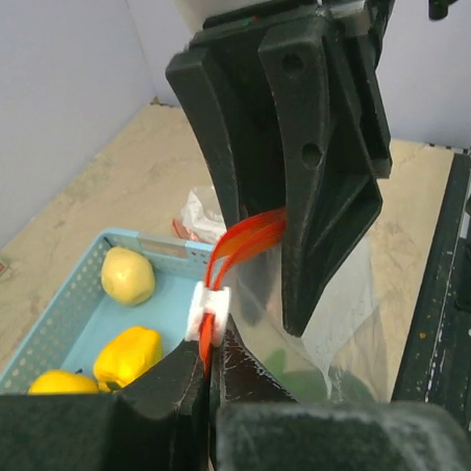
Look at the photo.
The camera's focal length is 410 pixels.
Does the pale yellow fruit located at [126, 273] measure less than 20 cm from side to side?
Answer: Yes
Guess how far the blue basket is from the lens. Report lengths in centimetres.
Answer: Approx. 59.3 cm
